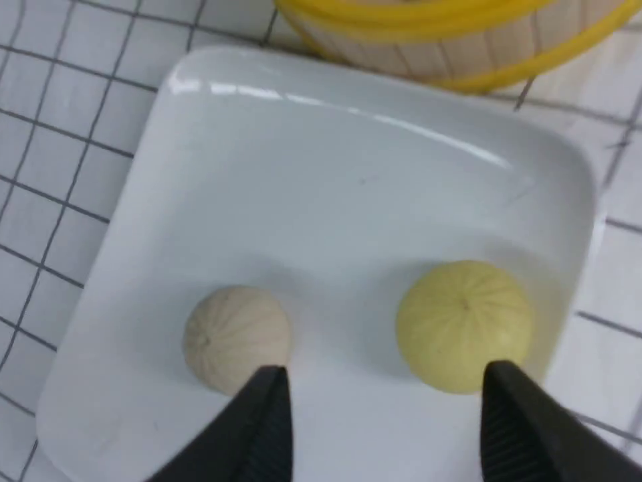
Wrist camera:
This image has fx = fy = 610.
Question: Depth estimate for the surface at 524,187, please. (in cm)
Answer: It's about 27.1 cm away.

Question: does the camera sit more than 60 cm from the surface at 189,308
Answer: no

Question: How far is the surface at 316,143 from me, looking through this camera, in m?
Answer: Looks like 0.320 m.

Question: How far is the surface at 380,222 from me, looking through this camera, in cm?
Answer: About 30.3 cm.

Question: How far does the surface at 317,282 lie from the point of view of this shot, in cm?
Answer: Roughly 31.5 cm from the viewpoint.

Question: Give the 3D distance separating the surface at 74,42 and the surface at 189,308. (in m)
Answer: Just about 0.221 m.

